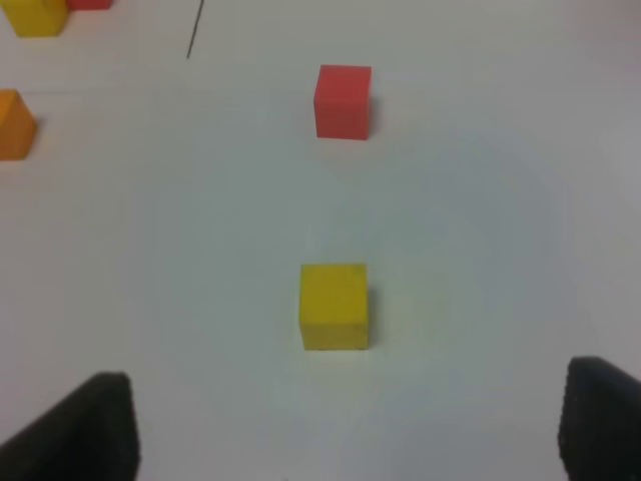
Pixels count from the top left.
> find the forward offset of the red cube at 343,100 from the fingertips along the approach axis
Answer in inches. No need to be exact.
In the gripper's forward direction, the gap from the tips to the red cube at 343,100 measures 14 inches.
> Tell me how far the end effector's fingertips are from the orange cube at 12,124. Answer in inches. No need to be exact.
The distance separating the orange cube at 12,124 from the fingertips is 17 inches.
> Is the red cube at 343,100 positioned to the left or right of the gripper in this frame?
In this image, the red cube at 343,100 sits on the gripper's right.
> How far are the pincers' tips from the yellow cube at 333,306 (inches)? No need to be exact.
From the fingertips, the distance to the yellow cube at 333,306 comes to 9 inches.
